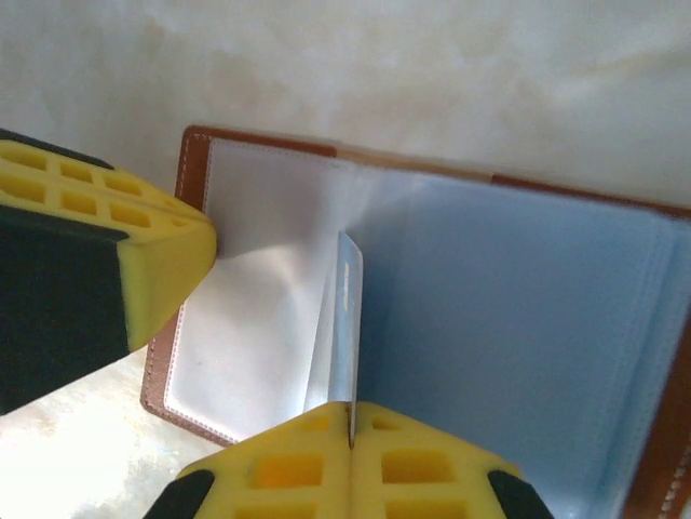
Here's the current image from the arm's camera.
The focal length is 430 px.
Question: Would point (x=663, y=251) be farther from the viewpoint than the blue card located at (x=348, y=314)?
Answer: No.

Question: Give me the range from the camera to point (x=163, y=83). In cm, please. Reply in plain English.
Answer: Point (x=163, y=83) sits 15.0 cm from the camera.

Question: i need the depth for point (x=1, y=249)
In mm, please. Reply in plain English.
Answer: Point (x=1, y=249) has a depth from the camera of 84 mm.

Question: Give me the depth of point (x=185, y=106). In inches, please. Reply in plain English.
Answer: Point (x=185, y=106) appears at a camera distance of 5.8 in.

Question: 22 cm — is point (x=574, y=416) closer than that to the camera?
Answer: Yes.

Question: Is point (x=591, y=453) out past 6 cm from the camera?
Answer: Yes.

